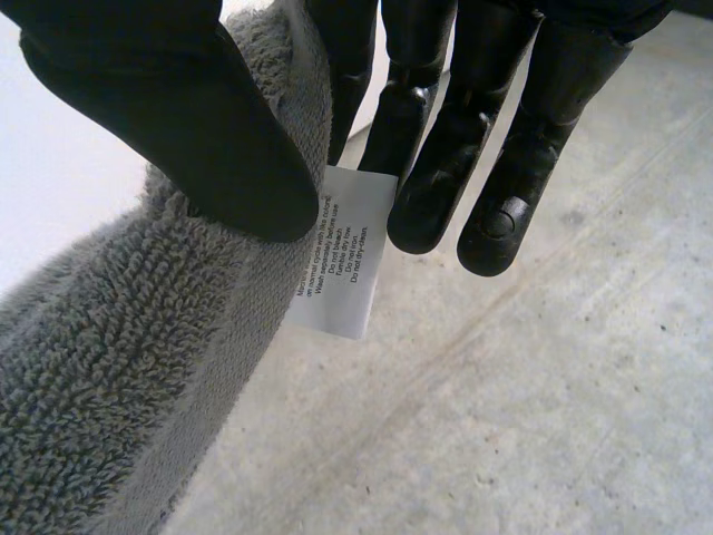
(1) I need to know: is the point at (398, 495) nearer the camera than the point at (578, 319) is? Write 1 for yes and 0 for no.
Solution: 1
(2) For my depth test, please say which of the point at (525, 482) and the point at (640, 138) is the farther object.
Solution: The point at (640, 138).
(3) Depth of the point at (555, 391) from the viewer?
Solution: 697 millimeters.
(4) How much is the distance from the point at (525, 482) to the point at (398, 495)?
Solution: 187 millimeters.
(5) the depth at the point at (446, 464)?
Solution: 667 millimeters.
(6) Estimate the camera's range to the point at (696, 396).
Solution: 657 millimeters.
